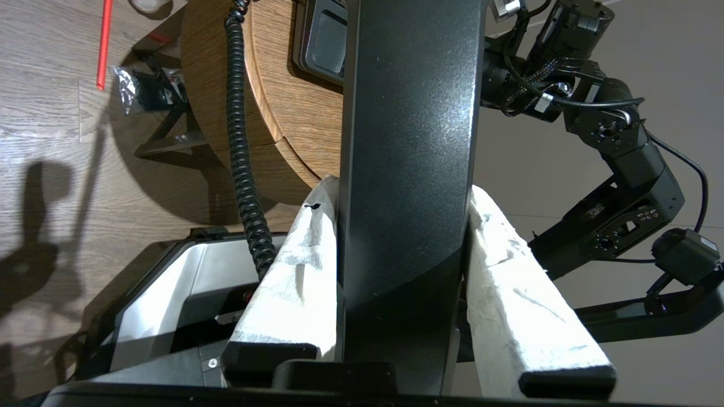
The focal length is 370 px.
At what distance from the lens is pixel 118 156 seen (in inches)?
30.93

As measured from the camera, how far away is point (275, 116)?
0.387 metres

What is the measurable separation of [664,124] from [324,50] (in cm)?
78.8

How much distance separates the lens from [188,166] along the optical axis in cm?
89.7

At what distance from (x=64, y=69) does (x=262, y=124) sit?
25.14 inches

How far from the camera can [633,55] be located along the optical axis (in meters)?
0.827

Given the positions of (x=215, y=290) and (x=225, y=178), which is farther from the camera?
(x=225, y=178)

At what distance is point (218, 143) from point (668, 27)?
947mm

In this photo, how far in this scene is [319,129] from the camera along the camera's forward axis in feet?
1.407

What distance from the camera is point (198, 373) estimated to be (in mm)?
479

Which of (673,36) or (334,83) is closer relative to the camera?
(334,83)

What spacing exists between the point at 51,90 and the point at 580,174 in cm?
117.6

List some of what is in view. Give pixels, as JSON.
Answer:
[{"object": "phone handset", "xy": [410, 140]}]

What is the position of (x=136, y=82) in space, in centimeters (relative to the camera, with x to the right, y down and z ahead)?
(-49.9, -27.2, 77.1)

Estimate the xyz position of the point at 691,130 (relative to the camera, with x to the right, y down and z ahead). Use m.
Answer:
(0.667, -0.163, 0.758)

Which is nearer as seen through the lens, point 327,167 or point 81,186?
point 327,167

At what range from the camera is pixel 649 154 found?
0.397 m

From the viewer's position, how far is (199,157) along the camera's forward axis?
3.009 feet
